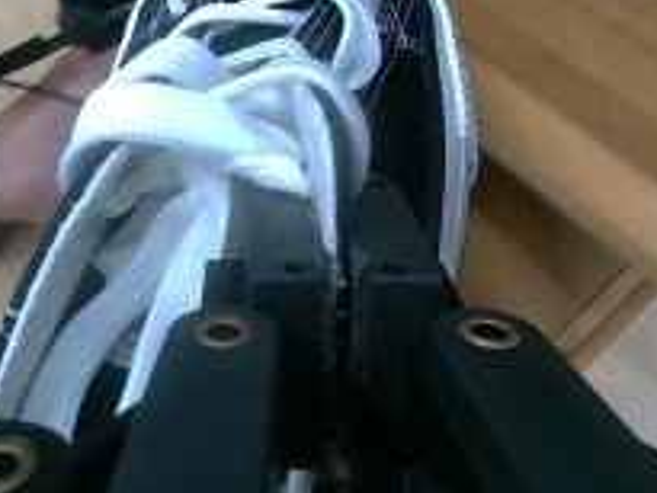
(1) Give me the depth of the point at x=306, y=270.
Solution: 84 mm.
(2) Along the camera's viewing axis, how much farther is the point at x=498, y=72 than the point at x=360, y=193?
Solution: 117 mm.
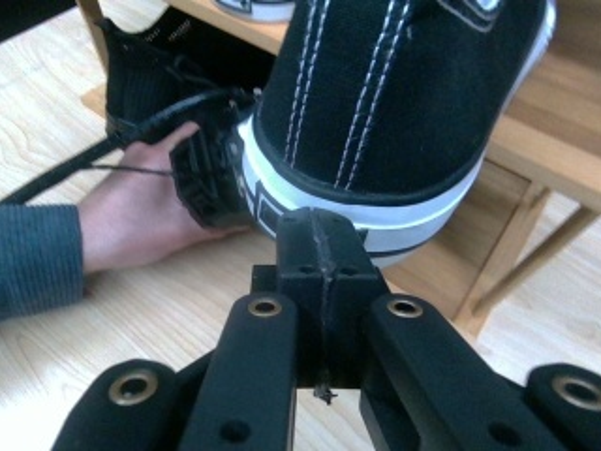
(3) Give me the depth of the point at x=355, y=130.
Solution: 137 mm.
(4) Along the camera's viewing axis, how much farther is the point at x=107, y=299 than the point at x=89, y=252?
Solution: 68 mm.
